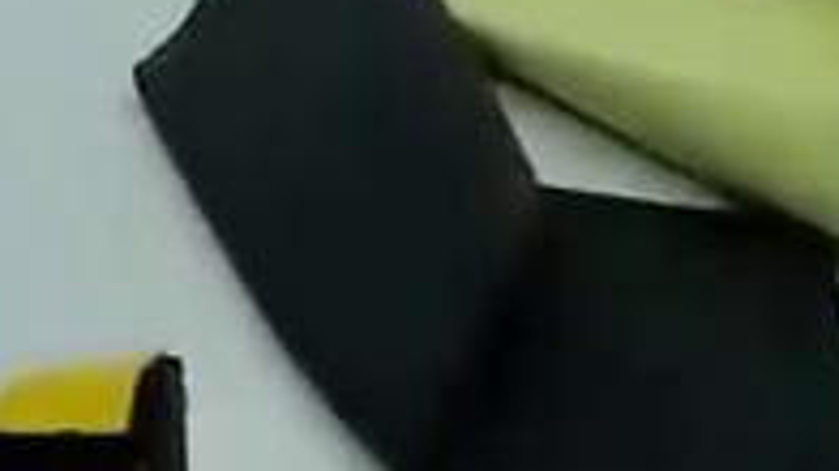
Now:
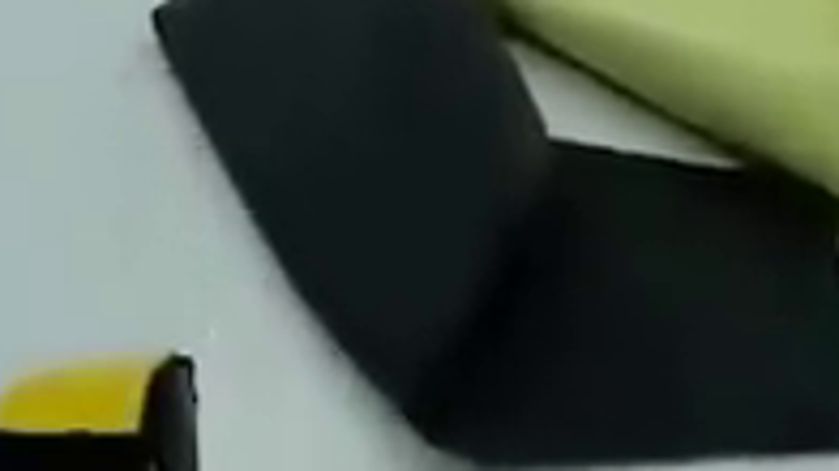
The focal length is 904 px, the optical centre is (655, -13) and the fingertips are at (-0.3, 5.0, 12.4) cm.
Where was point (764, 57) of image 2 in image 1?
[755, 91]
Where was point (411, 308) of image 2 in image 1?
[399, 361]
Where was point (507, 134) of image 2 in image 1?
[493, 182]
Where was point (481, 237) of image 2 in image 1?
[469, 291]
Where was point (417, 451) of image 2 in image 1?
out of view
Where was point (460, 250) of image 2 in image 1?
[448, 307]
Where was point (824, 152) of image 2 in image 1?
[817, 188]
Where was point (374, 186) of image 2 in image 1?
[360, 242]
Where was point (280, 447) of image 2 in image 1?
out of view
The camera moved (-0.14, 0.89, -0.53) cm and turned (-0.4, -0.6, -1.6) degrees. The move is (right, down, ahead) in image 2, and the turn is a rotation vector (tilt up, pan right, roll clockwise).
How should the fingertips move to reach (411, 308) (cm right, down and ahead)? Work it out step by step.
In image 1: (399, 361)
Lens distortion: too large to triangulate
Depth by eye ≈ 17.3 cm
Right of the camera ≈ -5.0 cm
Down from the camera ≈ 6.6 cm
Offset = (right, down, depth) - fingertips = (-5.0, 6.6, 17.3) - (-0.3, 5.0, 12.4) = (-4.7, 1.6, 4.9) cm
Between the fingers? no
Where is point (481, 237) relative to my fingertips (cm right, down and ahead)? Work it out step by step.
In image 1: (469, 291)
Lens distortion: too large to triangulate
Depth by eye ≈ 18.9 cm
Right of the camera ≈ -3.8 cm
Down from the camera ≈ 5.5 cm
Offset = (right, down, depth) - fingertips = (-3.8, 5.5, 18.9) - (-0.3, 5.0, 12.4) = (-3.5, 0.5, 6.5) cm
Between the fingers? no
